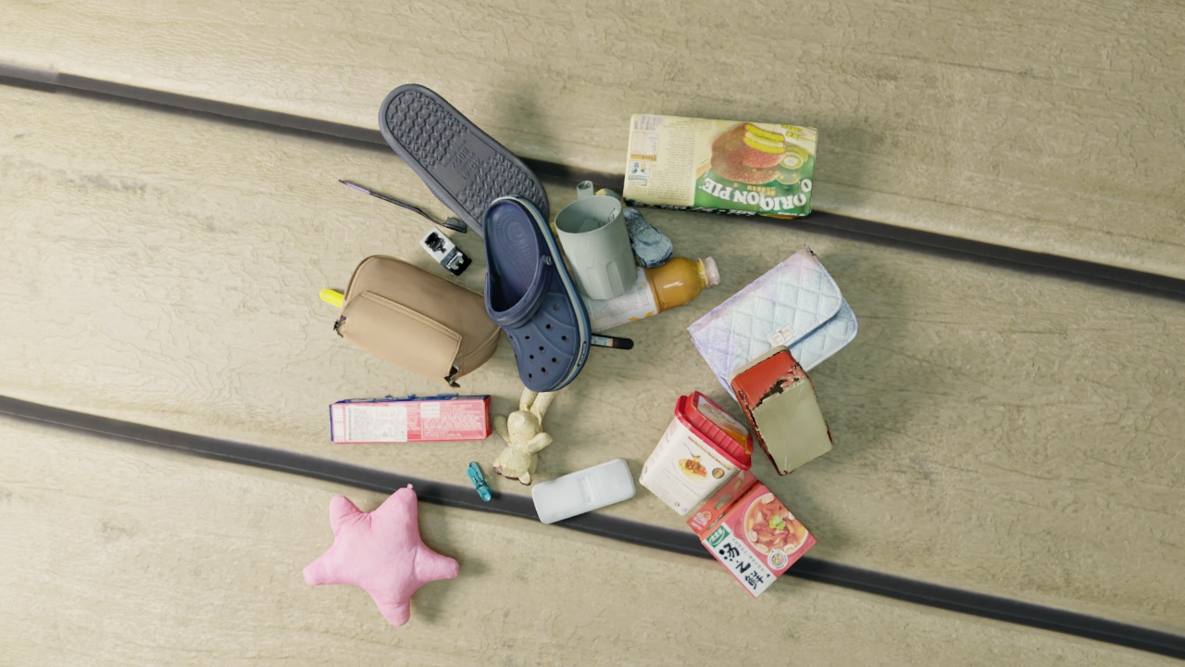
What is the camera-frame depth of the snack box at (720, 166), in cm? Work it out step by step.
Opposite edges: (626, 157), (813, 174)
True size across the view ≈ 24.2 cm
Size in the image = √((813 - 626)² + (174 - 157)²) = 188 px
Focal length ≈ 850 px
Distance from the camera = focal length · true size / size in the image = 850 · 24.2 / 188 = 109.4 cm
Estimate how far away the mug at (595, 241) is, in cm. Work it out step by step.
Opposite edges: (580, 183), (608, 299)
True size across the view ≈ 15.0 cm
Size in the image = √((608 - 580)² + (299 - 183)²) = 119 px
Distance from the camera = focal length · true size / size in the image = 850 · 15.0 / 119 = 107.1 cm
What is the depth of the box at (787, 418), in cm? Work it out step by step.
Opposite edges: (756, 358), (811, 461)
True size across the view ≈ 14.3 cm
Size in the image = √((811 - 756)² + (461 - 358)²) = 117 px
Distance from the camera = focal length · true size / size in the image = 850 · 14.3 / 117 = 103.9 cm
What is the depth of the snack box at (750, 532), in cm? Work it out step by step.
Opposite edges: (725, 568), (788, 509)
True size across the view ≈ 11.3 cm
Size in the image = √((788 - 725)² + (568 - 509)²) = 86 px
Distance from the camera = focal length · true size / size in the image = 850 · 11.3 / 86 = 111.7 cm
